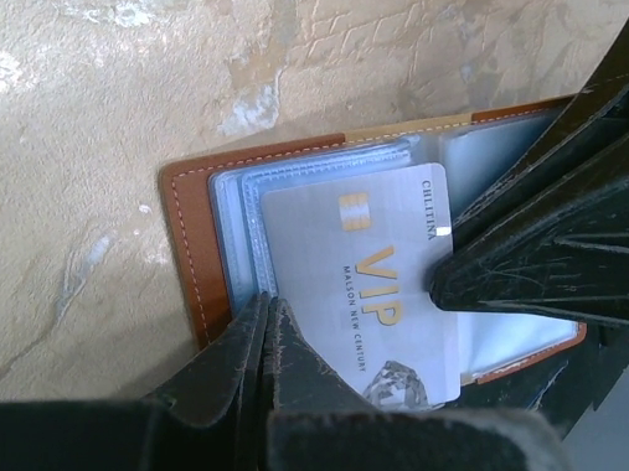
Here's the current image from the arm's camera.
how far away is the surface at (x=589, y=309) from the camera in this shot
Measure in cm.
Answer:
13.9 centimeters
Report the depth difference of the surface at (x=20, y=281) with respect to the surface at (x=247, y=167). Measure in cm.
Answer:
-2.4 centimeters
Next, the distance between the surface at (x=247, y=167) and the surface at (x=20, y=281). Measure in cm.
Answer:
6.6 centimeters
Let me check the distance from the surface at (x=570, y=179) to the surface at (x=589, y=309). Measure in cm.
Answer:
3.8 centimeters
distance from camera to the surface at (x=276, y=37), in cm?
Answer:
15.1 centimeters
